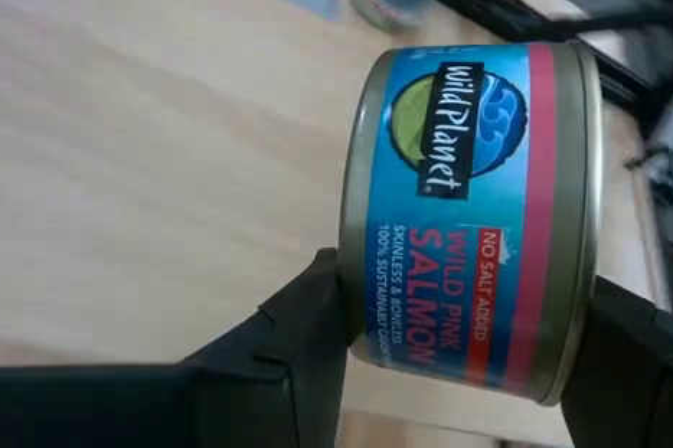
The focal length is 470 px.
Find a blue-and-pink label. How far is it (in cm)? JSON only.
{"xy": [464, 160], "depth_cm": 7.9}
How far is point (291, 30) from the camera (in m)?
0.449
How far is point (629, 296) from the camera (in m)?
0.079
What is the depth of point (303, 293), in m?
0.081
